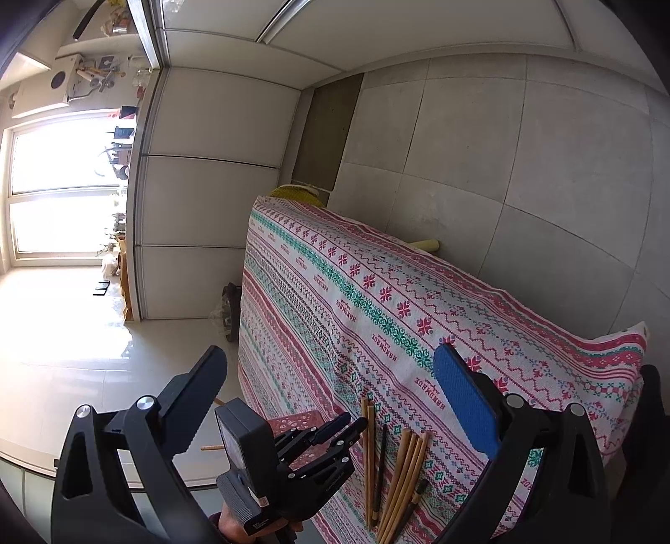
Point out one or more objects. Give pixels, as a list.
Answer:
- bright window [63, 183]

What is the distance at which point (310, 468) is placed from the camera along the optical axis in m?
0.198

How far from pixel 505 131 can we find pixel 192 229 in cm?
117.5

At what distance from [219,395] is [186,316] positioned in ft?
1.757

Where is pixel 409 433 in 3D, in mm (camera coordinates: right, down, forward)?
(79, 157, 215)

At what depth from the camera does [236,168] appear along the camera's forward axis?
1005 mm

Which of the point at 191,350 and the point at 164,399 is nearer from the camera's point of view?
the point at 164,399

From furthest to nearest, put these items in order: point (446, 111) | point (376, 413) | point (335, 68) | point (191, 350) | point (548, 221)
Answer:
1. point (191, 350)
2. point (335, 68)
3. point (446, 111)
4. point (548, 221)
5. point (376, 413)

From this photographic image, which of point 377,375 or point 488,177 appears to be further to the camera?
point 488,177

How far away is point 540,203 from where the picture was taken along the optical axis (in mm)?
336

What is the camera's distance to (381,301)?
25.7cm

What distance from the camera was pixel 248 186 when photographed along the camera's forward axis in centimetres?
107.5

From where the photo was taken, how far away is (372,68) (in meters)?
0.652

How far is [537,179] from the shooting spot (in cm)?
33.2

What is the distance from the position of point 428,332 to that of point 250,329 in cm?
54.9

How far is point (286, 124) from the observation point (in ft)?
3.354

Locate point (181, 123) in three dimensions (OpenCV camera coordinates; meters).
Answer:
(-0.608, -0.629, 0.788)

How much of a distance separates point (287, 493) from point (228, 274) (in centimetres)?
116.5
